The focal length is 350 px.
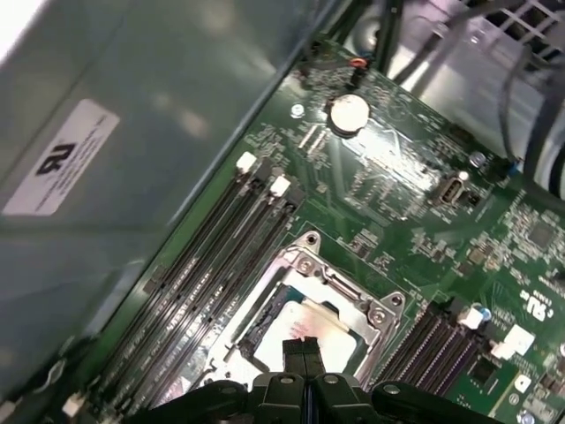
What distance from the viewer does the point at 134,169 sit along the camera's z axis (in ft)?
0.365

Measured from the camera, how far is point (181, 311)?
0.610 feet

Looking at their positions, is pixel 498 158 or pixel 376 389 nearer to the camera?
pixel 376 389

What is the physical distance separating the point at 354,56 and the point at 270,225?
102 millimetres

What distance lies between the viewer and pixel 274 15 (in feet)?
0.439

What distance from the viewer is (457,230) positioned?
188 millimetres

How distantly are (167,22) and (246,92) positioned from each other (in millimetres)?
82

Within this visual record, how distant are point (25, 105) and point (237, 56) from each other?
0.083 m

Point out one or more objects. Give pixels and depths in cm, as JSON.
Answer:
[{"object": "cpu", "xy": [314, 321], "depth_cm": 17.9}]

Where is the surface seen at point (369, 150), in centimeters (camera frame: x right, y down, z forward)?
(4.8, -3.5, 18.9)

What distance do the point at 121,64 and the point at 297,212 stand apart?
12.6cm

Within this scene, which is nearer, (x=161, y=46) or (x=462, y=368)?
(x=161, y=46)

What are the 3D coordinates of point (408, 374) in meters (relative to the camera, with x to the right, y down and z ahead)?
(0.067, 0.084, 0.182)

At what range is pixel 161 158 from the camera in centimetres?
12.5

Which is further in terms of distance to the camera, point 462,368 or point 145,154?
point 462,368

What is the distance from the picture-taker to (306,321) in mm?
179

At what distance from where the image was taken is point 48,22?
0.055 metres

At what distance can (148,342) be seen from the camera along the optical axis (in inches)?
7.32
